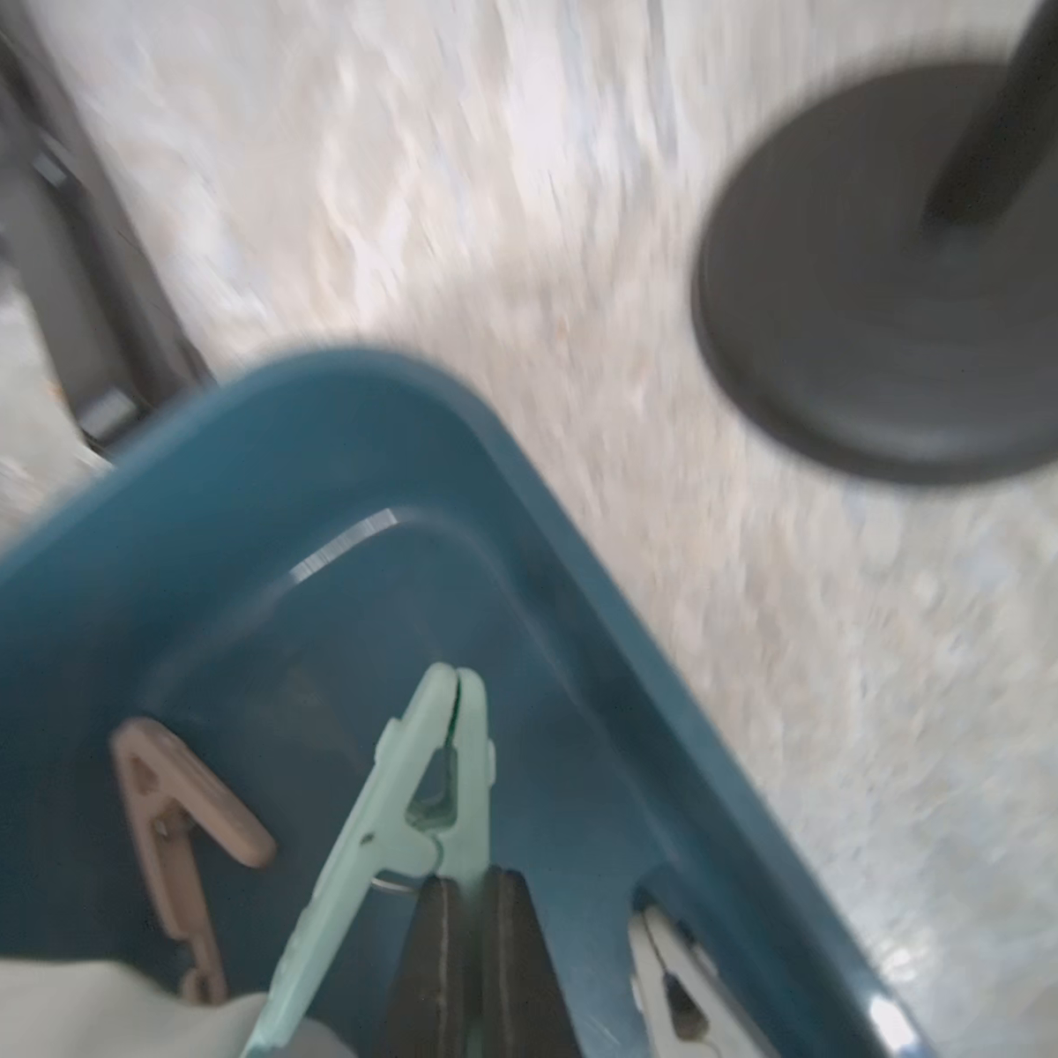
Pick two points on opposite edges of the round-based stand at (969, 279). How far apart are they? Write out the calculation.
Physical span ≈ 10.6 cm
Endpoints: (882, 72), (1048, 464)
Apparent span = √((1048 - 882)² + (464 - 72)²) = 426 px
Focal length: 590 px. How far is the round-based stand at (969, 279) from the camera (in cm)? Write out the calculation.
Depth = focal length × physical span / apparent span = 590 × 10.6 / 426 = 14.7 cm
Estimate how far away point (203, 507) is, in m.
0.152
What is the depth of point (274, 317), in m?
0.216
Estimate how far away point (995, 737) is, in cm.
13.8
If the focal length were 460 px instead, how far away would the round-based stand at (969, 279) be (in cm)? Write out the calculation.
Depth = focal length × physical span / apparent span = 460 × 10.6 / 426 = 11.4 cm
